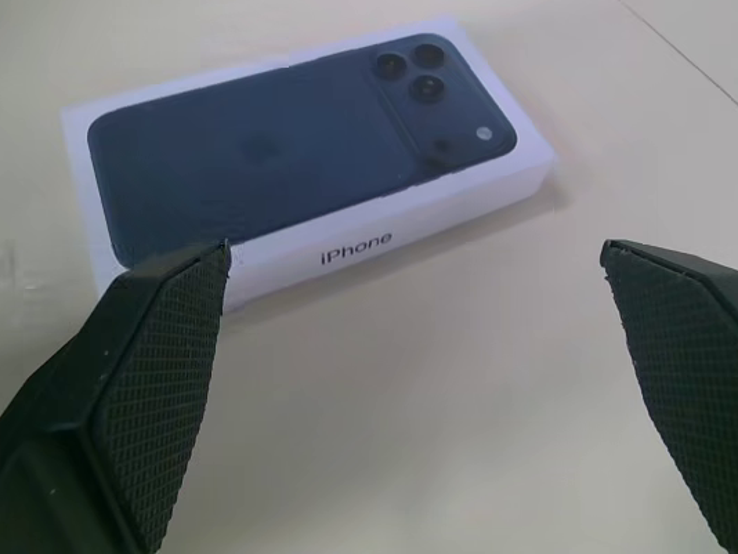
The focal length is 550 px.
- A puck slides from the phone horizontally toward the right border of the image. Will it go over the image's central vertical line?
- Yes.
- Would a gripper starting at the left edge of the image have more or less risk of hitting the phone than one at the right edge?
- More.
